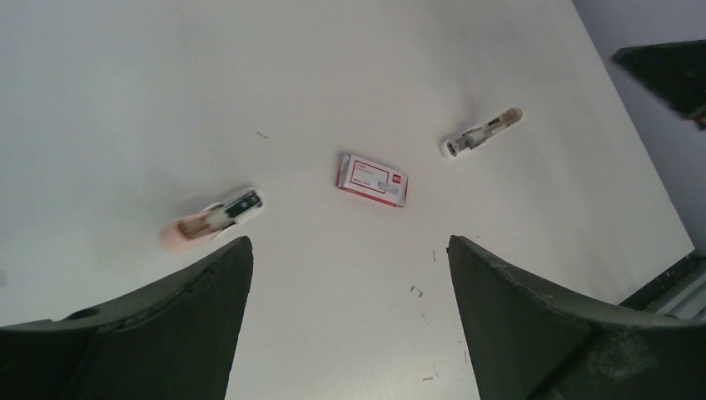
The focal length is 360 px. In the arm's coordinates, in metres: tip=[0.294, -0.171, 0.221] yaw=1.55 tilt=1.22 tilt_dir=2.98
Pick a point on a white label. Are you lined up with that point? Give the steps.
White label: pixel (373, 179)
Going straight down, the gripper lands at: (272, 284)
Error right in the image ≈ 0.098 m
Error up in the image ≈ 0.113 m
Image right, in the arm's axes = (cos(yaw), sin(yaw)) = (cos(1.55), sin(1.55)) = (0.021, 1.000)
Image up, in the arm's axes = (-sin(yaw), cos(yaw)) = (-1.000, 0.021)
Move = error right · image right + error up · image up = 0.098 · (0.021, 1.000) + 0.113 · (-1.000, 0.021) = (-0.111, 0.100) m
New position = tip + move = (0.294, -0.171) + (-0.111, 0.100) = (0.183, -0.071) m
Length of the move = √((-0.111)² + 0.100²) = 0.149 m
Lined up (within 0.02 m)? 0.149 ≥ 0.02, so no
